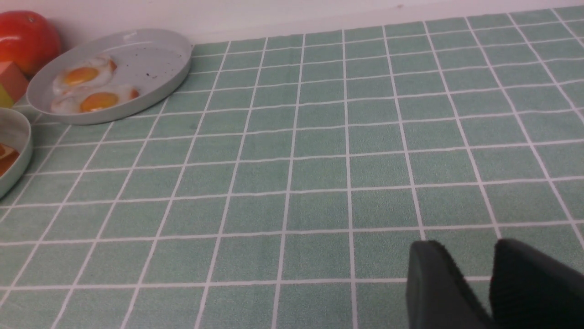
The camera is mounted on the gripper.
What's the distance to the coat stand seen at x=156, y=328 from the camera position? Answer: I can't answer that: there isn't a coat stand in the photo.
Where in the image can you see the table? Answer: x=320, y=206
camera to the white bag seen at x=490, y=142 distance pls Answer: I can't see the white bag here.
